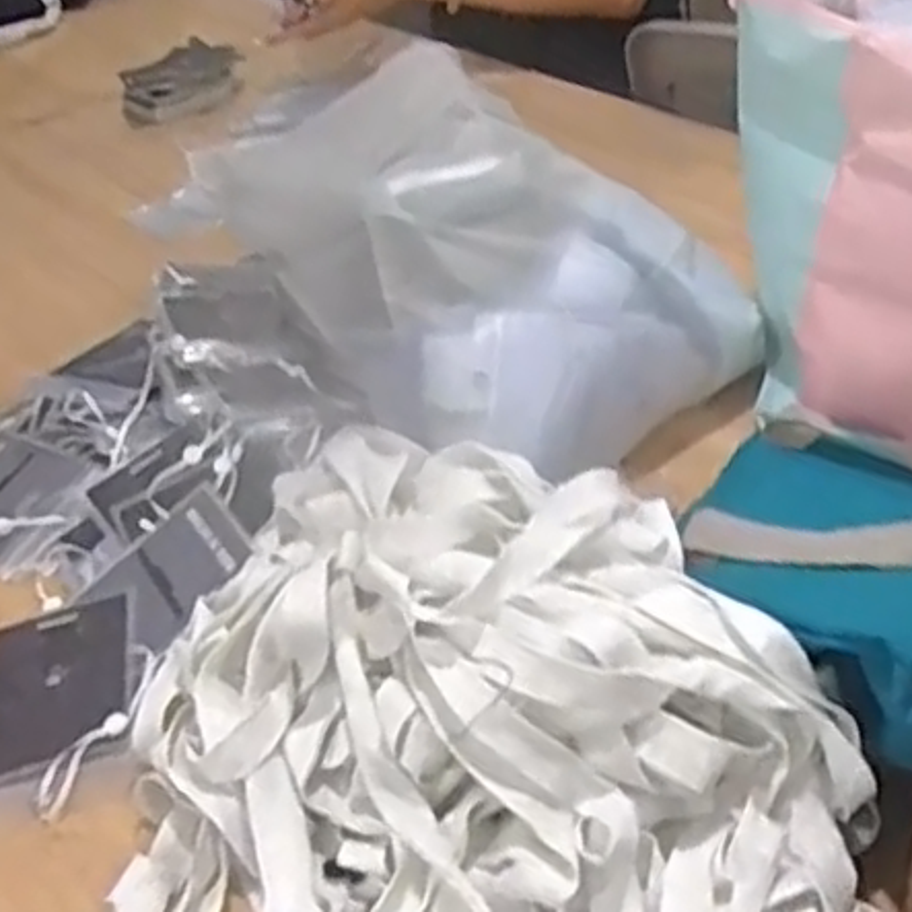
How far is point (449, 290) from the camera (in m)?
0.735
